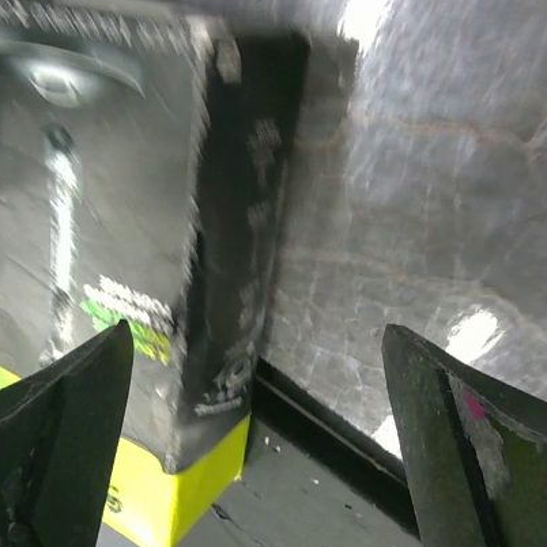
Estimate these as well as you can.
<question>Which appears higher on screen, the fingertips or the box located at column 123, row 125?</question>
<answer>the box located at column 123, row 125</answer>
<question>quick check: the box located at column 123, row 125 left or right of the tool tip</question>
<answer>left</answer>
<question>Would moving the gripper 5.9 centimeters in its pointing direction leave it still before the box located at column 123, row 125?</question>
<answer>no</answer>
